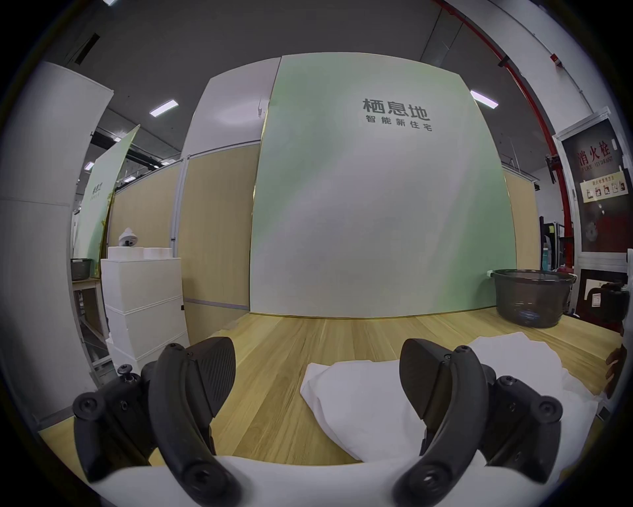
In camera coordinates, the spot at pixel (422, 322) has a depth of 50.2 cm.
Of the spot at pixel (392, 287) and the spot at pixel (187, 353), the one nearer the lens is the spot at pixel (187, 353).
The camera is separated from the spot at pixel (266, 286) by 60.4 cm.
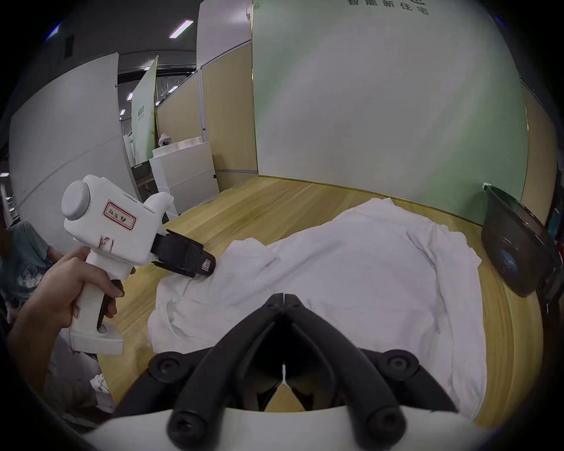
In camera coordinates, the spot at pixel (260, 155) has a depth of 67.4 cm.
Of the spot at pixel (214, 291) and the spot at pixel (368, 215), the one nearer the lens is the spot at pixel (214, 291).
The camera is separated from the spot at pixel (213, 209) by 48.6 cm.
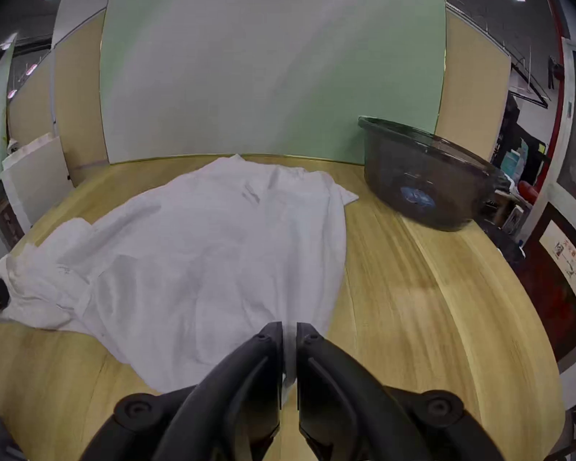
In camera coordinates, the spot at pixel (247, 379) has a depth of 6.1 cm.
Of the spot at pixel (285, 205) and the spot at pixel (196, 127), the one nearer the lens is the spot at pixel (285, 205).
The camera is separated from the spot at pixel (380, 276) by 24.4 cm.
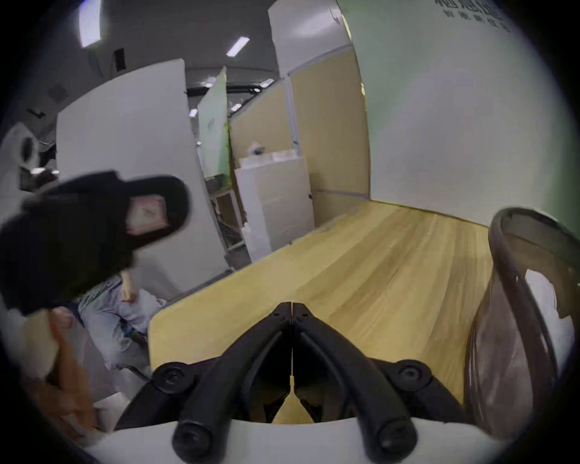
In camera coordinates, the spot at pixel (376, 262) has a depth of 30.5 cm.
Of the spot at pixel (381, 320) and the spot at pixel (317, 117), the one nearer the lens is the spot at pixel (381, 320).
The camera is separated from the spot at pixel (423, 123) by 35.3 cm.
